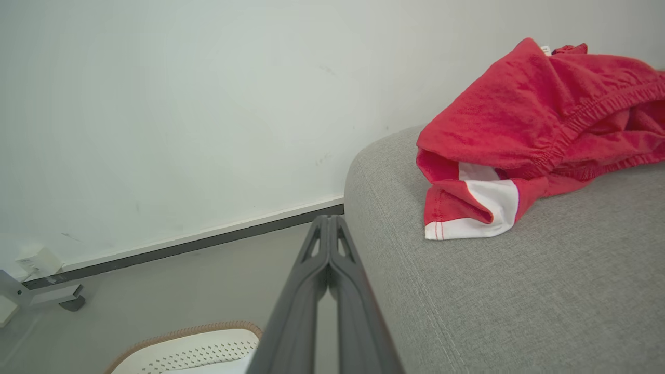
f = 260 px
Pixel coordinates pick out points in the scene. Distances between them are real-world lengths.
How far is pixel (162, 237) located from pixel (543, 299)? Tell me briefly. About 0.950 metres, straight-line.
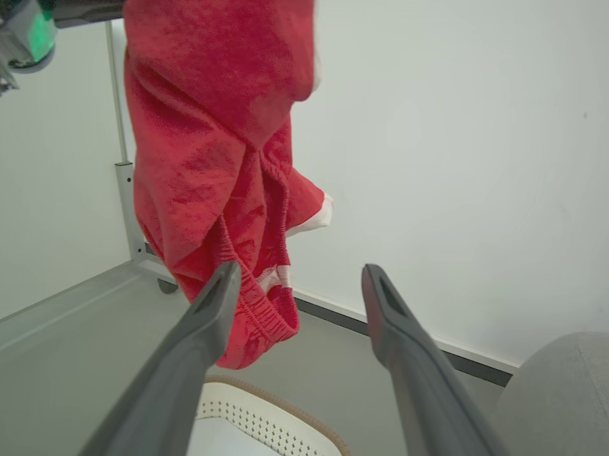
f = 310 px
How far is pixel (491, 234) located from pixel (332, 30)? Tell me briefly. About 0.534 metres, straight-line.
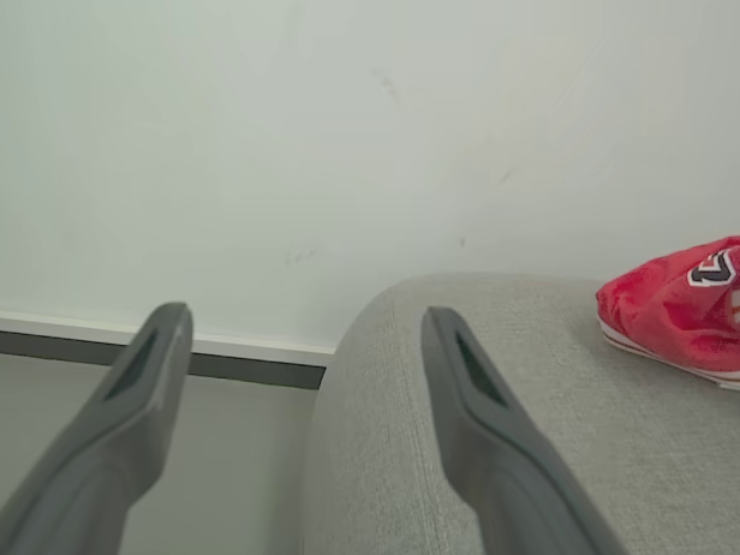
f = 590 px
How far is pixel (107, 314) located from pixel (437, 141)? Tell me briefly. About 0.480 metres, straight-line.
